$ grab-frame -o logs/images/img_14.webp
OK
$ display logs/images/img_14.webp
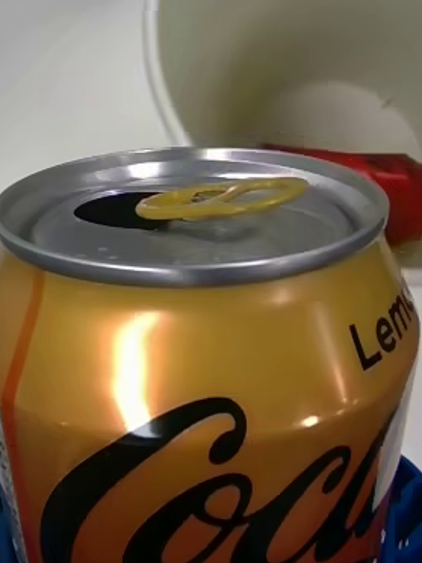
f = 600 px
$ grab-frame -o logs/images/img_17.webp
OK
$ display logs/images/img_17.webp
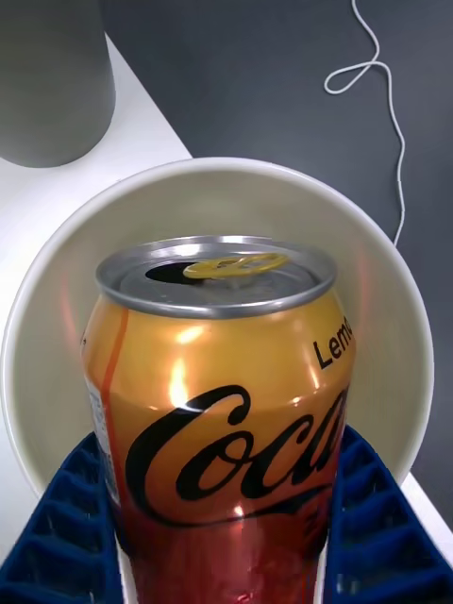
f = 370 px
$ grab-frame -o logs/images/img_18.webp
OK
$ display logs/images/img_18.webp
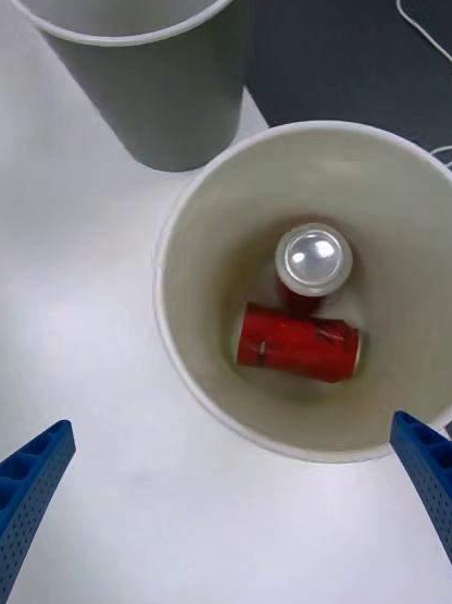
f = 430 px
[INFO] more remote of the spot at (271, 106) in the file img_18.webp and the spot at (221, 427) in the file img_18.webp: the spot at (271, 106) in the file img_18.webp
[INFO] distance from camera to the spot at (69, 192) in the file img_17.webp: 16.2 in
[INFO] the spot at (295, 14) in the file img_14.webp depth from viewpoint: 14.1 in
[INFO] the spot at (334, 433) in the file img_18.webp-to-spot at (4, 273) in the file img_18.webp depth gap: 10.0 in
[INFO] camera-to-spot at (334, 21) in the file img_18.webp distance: 24.8 in
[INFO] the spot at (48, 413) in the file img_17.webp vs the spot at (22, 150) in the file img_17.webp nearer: the spot at (48, 413) in the file img_17.webp
